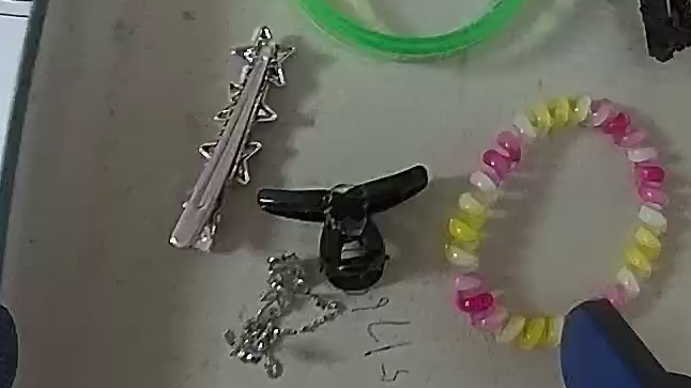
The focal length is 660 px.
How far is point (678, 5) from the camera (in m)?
0.170
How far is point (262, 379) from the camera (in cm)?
17.0
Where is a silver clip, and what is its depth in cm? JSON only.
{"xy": [230, 153], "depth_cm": 17.5}
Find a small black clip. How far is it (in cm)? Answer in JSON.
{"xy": [349, 250], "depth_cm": 16.2}
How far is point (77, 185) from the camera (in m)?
0.182
